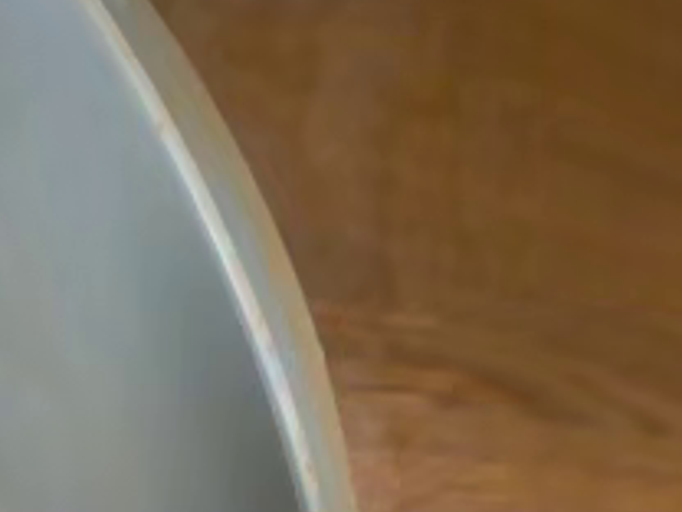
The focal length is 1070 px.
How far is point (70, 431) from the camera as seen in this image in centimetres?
13.0

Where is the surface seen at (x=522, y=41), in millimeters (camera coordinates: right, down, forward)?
(58, -69, 343)

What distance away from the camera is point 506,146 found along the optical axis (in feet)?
1.113

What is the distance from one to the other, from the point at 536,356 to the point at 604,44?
109 mm

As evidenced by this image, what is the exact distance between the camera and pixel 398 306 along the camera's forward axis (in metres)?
0.318

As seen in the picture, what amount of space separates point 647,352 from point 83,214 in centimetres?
28.7

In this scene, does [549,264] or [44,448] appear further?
[549,264]

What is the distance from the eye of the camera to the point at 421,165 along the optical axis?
322mm

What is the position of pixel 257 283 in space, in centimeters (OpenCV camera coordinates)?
(-0.9, 0.3, 11.5)

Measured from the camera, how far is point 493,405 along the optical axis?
0.336 meters

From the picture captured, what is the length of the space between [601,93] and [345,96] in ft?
0.333

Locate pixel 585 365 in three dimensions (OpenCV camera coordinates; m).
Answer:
(0.082, 0.037, 0.356)

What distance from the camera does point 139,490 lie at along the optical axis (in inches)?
5.00

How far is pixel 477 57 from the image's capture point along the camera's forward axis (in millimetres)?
333

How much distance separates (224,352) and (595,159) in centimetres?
26.3

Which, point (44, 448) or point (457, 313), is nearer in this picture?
point (44, 448)

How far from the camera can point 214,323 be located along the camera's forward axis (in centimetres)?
11.8

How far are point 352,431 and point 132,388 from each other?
0.191 metres

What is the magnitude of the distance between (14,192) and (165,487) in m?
0.039

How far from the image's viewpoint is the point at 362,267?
311 mm
